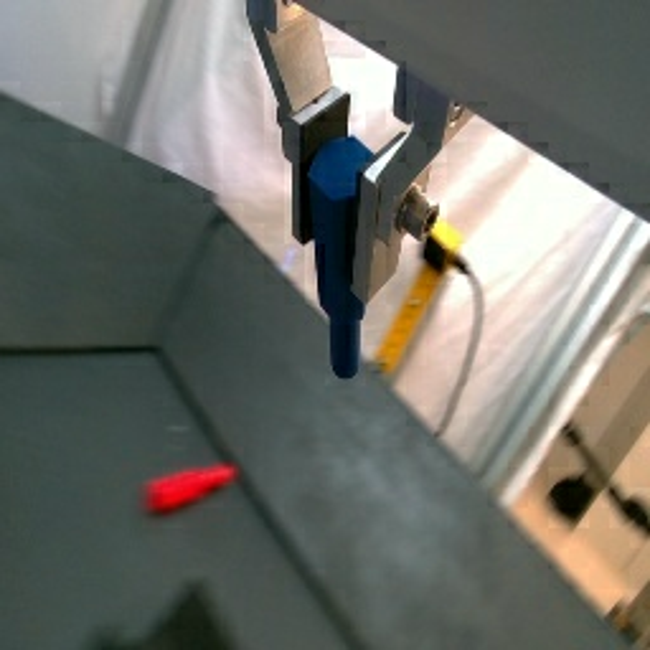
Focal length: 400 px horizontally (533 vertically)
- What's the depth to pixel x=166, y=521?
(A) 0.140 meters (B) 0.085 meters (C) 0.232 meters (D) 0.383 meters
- D
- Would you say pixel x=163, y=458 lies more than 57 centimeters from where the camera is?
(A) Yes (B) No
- B
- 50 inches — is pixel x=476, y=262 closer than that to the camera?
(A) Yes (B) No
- A
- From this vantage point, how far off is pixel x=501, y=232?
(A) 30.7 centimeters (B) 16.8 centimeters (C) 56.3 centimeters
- C
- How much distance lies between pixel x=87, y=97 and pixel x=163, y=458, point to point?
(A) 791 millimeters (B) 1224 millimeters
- A
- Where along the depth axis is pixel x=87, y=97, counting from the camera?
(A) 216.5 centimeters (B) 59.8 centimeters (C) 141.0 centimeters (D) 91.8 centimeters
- D
